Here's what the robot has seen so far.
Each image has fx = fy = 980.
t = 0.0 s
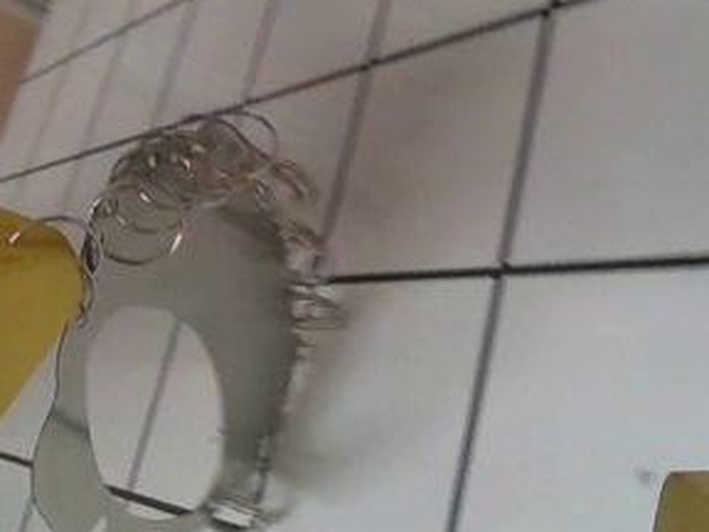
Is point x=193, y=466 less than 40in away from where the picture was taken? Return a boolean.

True

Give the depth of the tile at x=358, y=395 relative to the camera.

Close to 14.0in.

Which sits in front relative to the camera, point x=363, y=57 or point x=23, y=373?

The closer one is point x=23, y=373.

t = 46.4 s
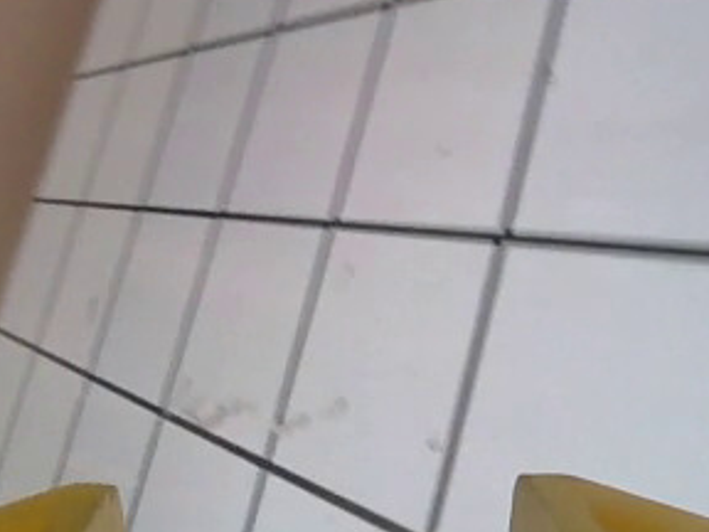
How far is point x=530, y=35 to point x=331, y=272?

Somewhere around 4.9in.

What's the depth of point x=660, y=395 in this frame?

10.4in or so.

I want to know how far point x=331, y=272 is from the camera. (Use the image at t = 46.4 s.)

About 15.6in from the camera.

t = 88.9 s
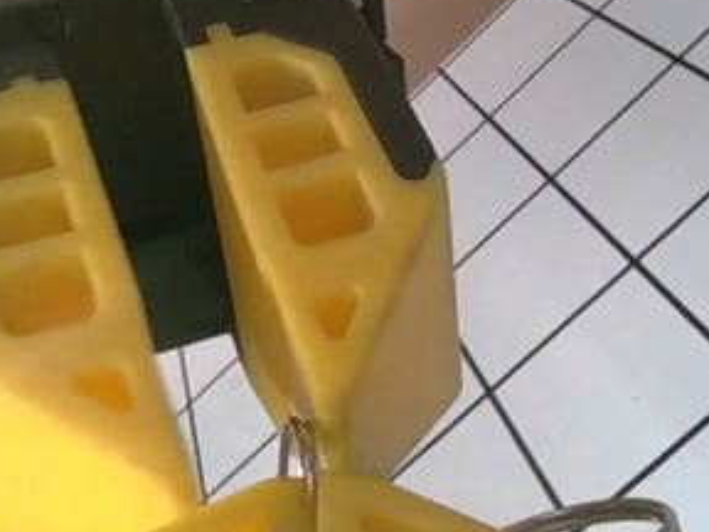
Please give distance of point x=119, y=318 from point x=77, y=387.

They're about 0.3in apart.

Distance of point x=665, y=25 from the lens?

23.3in from the camera.

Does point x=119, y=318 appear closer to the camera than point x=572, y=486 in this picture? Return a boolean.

True

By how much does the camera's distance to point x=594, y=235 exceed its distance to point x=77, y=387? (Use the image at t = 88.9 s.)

It's 17.2in deeper.

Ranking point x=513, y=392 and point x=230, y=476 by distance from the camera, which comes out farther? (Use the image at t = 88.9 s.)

I'd go with point x=230, y=476.

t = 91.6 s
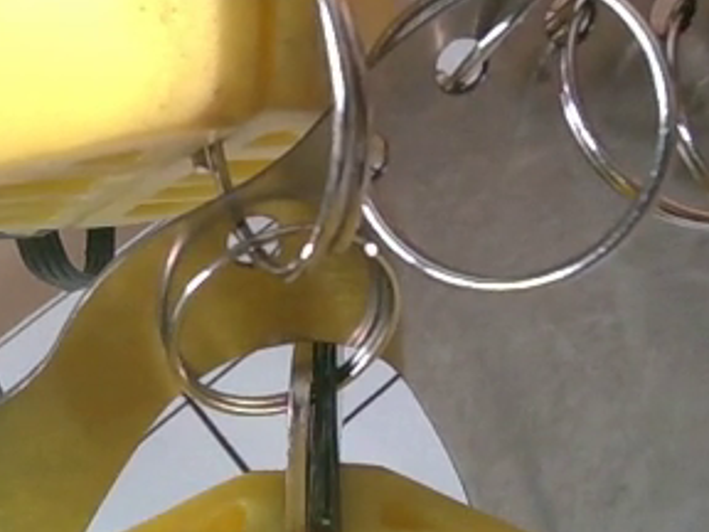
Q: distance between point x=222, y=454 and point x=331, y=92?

It's about 19.9in.

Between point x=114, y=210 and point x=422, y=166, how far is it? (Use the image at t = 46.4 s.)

That's roughly 11.4in.

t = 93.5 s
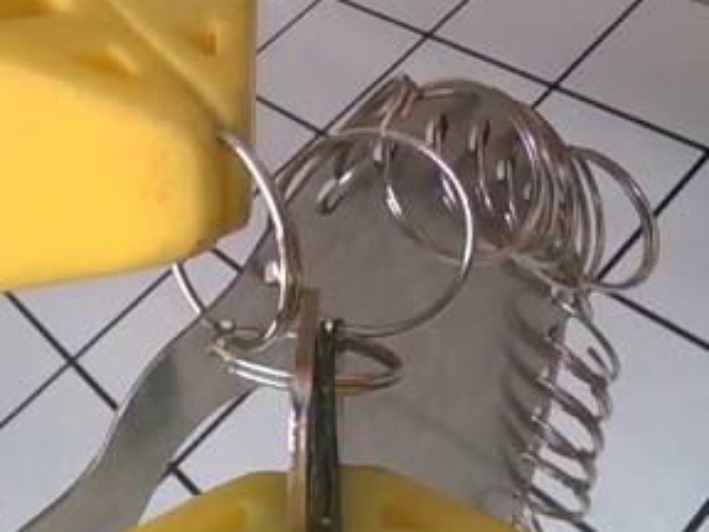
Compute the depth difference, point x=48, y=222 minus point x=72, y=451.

About -16.0in.

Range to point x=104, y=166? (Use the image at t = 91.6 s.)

Close to 2.7in.

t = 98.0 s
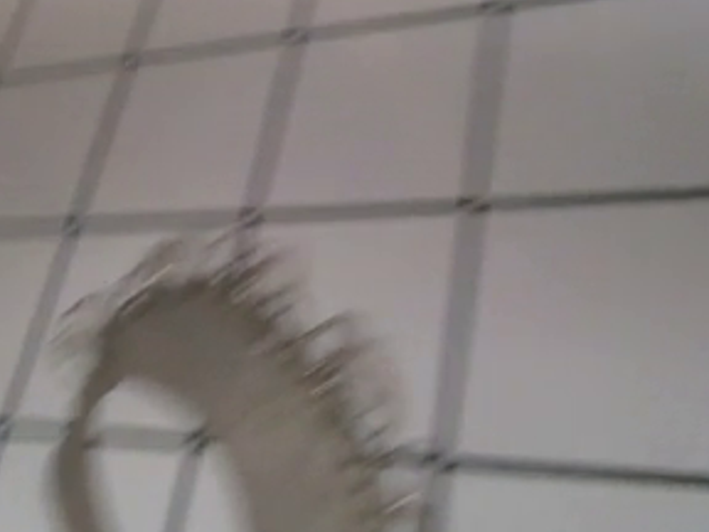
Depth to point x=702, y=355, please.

Close to 12.7in.

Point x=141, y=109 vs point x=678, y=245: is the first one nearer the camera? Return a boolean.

False

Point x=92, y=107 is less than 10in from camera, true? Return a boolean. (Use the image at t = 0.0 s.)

False

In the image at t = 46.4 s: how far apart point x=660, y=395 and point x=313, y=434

Around 6.0in.

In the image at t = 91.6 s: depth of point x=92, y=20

Roughly 2.4in.

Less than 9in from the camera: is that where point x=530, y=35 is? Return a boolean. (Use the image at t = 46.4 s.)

False

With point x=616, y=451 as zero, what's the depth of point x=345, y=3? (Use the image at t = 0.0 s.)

It's 7.5in deeper.

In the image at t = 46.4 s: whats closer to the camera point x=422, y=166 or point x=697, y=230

Point x=697, y=230 is in front.

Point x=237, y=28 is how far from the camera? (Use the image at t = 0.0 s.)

It's roughly 21.3in from the lens.

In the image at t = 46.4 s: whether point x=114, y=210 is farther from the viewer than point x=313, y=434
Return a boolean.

True

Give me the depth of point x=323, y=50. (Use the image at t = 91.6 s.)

Estimated at 2.5in.

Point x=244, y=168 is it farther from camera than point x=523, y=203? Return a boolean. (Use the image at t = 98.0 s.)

True

